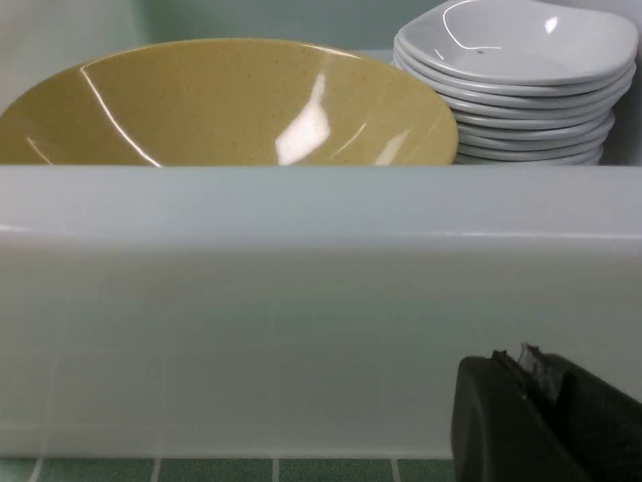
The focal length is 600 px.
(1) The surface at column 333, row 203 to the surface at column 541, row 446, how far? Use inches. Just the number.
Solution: 2.7
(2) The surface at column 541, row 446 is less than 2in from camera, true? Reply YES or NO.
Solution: NO
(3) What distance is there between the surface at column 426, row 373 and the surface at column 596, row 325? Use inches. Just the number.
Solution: 2.0
